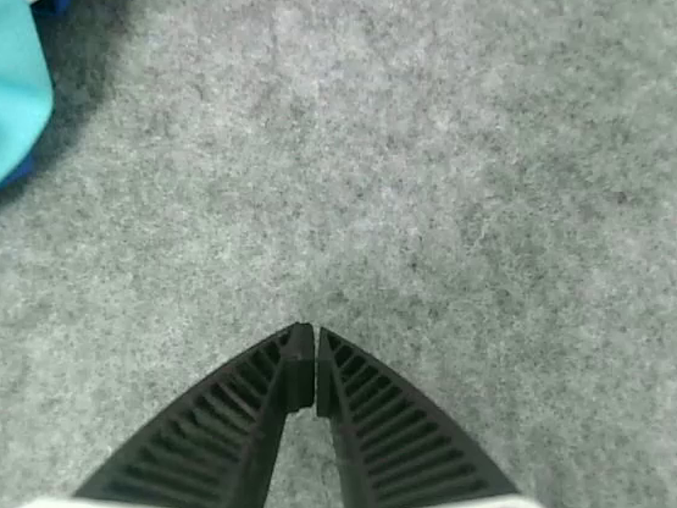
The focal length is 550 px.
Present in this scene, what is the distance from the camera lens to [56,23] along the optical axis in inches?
5.83

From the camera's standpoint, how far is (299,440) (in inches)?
5.22

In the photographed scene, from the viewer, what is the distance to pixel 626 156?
0.468 feet

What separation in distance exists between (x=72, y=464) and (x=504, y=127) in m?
0.137

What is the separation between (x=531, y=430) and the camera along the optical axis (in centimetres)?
13.2

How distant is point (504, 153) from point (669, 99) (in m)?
0.047

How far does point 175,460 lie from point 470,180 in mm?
97

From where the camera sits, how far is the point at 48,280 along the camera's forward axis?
141 millimetres

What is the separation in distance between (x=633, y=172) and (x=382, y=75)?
7.0 cm

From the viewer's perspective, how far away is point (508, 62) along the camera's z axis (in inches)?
5.72

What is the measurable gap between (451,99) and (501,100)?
1.3 centimetres

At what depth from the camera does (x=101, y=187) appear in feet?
0.471

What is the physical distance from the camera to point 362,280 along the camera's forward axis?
14.0 centimetres

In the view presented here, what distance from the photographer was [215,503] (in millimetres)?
77

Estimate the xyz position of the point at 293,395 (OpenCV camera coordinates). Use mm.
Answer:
(-9, 29, 114)

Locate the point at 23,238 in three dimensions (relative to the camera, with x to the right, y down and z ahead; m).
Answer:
(-0.080, -0.004, 0.142)

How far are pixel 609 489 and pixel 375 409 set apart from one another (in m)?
0.069

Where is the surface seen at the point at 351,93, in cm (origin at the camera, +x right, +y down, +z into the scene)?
(0.4, -4.2, 14.5)
